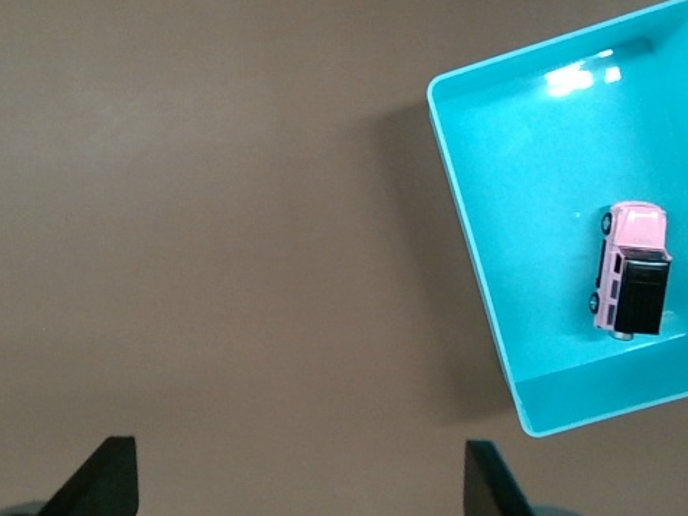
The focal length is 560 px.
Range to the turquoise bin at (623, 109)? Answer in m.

Along the camera's viewing axis, the turquoise bin at (623, 109) is 0.541 m out.

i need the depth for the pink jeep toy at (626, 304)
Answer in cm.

The distance between the lens and the pink jeep toy at (626, 304) is 51.5 cm.

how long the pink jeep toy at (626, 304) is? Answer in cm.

At its longest, the pink jeep toy at (626, 304) measures roughly 13.0 cm.

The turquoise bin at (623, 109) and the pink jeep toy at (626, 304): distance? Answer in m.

A string stretched from the turquoise bin at (623, 109) to the pink jeep toy at (626, 304) would measure 0.190 m.

